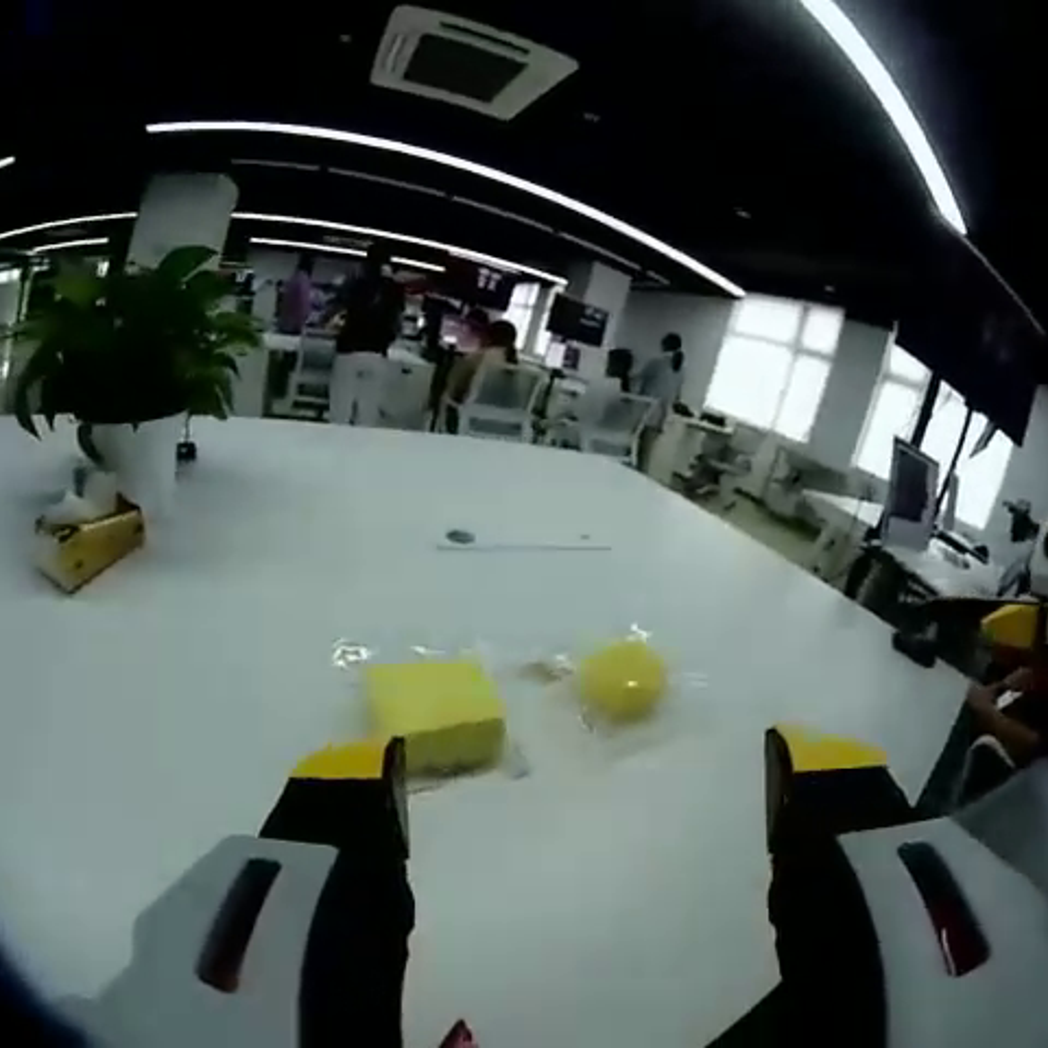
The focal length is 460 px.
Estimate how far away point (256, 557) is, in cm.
41.5
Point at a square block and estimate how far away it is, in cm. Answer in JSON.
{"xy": [435, 715], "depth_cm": 27.2}
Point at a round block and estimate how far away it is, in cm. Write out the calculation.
Pixel: (621, 677)
Edges: (583, 700), (664, 665)
Apparent span = sqrt((664 - 583)^2 + (700 - 665)^2) = 88 px
True span: about 7.8 cm
Depth = focal length * true span / apparent span = 460 * 7.8 / 88 = 40.8 cm
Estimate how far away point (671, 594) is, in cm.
64.3
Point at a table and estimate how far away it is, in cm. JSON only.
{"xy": [206, 634], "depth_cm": 28.8}
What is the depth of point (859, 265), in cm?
326.6
